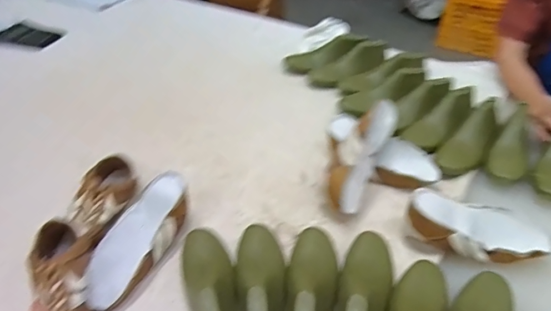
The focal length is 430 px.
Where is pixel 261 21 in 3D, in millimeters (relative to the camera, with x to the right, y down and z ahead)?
(-49, -464, 1484)

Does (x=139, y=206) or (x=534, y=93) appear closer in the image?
(x=139, y=206)

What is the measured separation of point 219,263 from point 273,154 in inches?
13.28

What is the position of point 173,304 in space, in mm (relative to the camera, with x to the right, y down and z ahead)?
(-164, 239, 691)

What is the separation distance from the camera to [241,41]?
142.0cm

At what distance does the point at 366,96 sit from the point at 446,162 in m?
0.268

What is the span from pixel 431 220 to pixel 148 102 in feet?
2.460

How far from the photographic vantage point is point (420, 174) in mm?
838

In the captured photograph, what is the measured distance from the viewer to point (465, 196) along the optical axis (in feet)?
2.724

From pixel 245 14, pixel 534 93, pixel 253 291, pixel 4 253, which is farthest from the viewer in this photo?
pixel 245 14

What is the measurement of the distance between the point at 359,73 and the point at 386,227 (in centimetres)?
51.6

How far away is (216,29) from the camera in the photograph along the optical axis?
1518mm

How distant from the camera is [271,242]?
0.707 m

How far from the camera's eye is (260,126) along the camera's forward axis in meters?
1.079

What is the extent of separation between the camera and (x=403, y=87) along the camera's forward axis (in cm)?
108.4

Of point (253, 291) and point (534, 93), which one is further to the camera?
point (534, 93)

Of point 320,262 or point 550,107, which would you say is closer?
point 320,262

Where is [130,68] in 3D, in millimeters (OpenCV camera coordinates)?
(-398, -239, 1186)

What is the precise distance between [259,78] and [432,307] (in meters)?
0.836

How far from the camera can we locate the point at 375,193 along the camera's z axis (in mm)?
832

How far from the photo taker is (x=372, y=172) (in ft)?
2.764

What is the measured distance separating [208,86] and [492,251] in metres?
0.856

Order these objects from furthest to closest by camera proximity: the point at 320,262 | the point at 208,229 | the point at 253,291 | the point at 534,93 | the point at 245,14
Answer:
the point at 245,14
the point at 534,93
the point at 208,229
the point at 320,262
the point at 253,291
